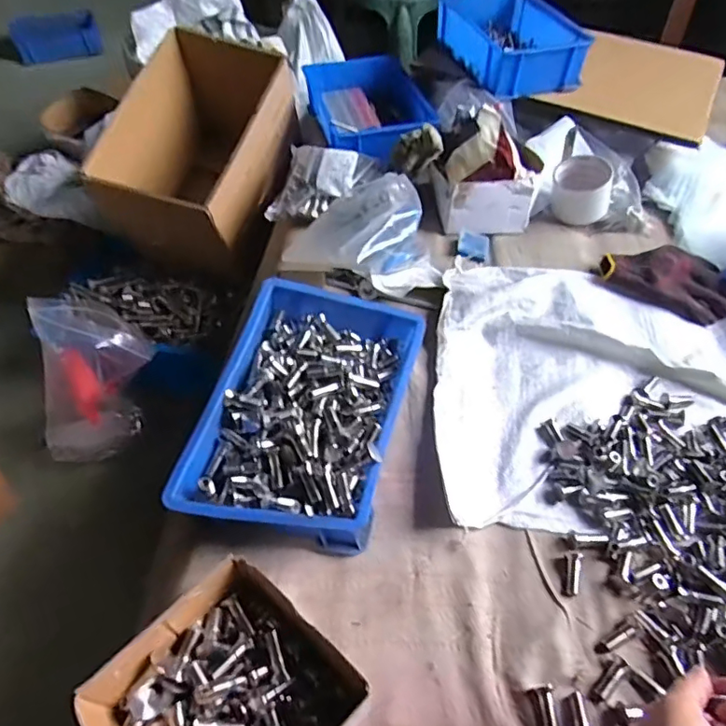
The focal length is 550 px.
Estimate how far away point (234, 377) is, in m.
0.492
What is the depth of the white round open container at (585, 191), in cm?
79.1
